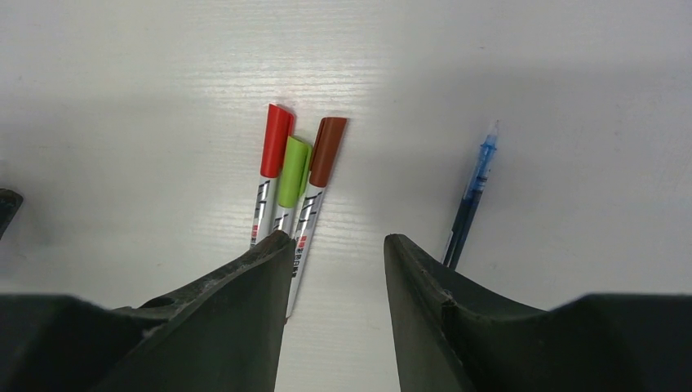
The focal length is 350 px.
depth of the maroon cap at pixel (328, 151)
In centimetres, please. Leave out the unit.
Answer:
20.1
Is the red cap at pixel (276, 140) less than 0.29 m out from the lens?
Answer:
Yes.
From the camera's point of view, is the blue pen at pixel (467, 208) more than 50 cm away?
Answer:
No.
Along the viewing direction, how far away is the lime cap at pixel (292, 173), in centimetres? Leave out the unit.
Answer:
20.7
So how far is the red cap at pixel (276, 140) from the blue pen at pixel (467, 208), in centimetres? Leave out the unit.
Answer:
11.7
